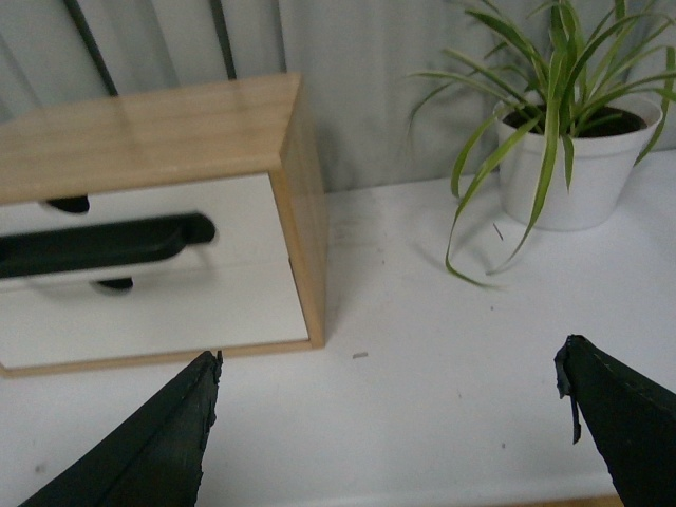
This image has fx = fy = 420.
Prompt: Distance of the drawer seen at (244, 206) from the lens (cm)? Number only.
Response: 31.9

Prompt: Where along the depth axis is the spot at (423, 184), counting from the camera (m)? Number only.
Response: 0.680

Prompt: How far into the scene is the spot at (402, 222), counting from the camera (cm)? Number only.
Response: 59.6

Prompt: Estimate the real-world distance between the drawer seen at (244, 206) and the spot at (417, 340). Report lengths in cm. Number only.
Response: 21.9

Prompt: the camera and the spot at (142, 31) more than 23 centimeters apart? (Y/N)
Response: Y

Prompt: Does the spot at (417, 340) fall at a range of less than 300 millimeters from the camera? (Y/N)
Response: N

